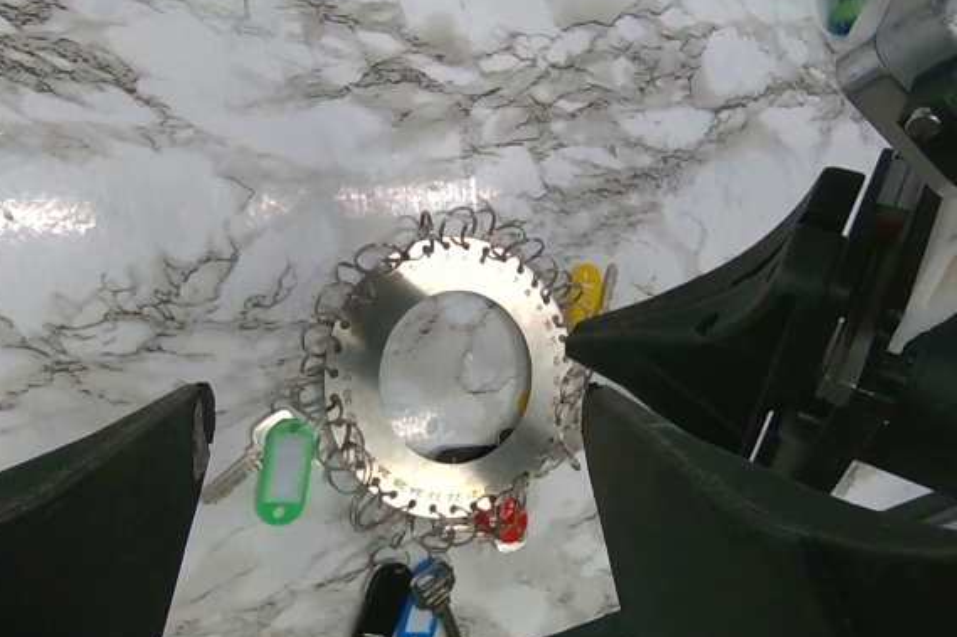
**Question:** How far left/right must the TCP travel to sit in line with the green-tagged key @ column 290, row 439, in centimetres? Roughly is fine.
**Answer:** left by 5 centimetres

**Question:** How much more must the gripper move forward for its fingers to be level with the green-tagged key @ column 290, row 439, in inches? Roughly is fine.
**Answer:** 3 inches

